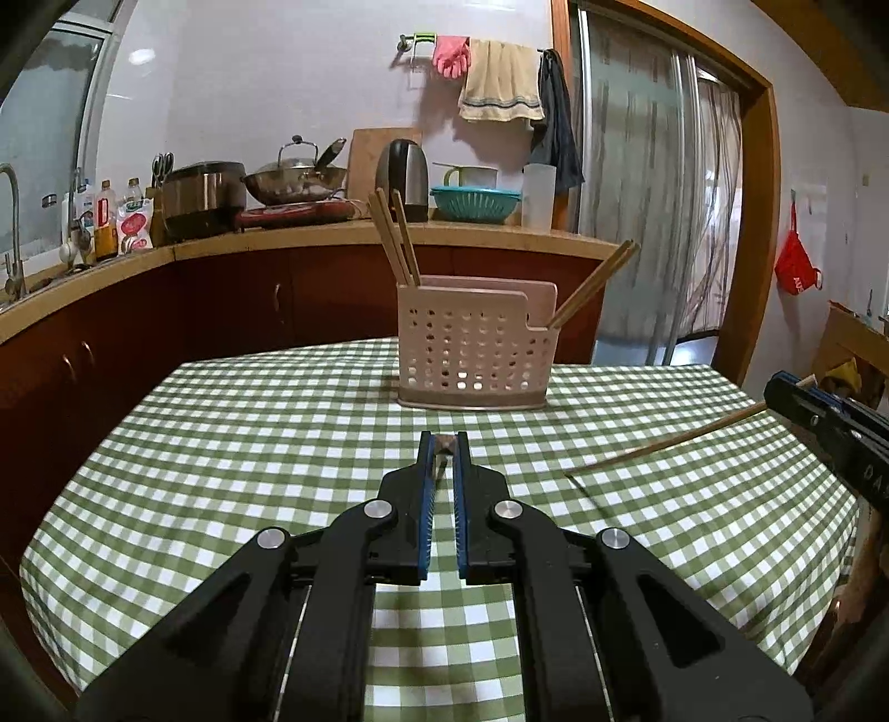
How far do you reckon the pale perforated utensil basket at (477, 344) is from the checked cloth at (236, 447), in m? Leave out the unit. 0.287
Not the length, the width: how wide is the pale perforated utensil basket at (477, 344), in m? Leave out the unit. 0.179
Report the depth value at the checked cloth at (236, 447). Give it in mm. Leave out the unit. 309
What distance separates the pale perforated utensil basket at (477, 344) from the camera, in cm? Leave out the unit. 37.2
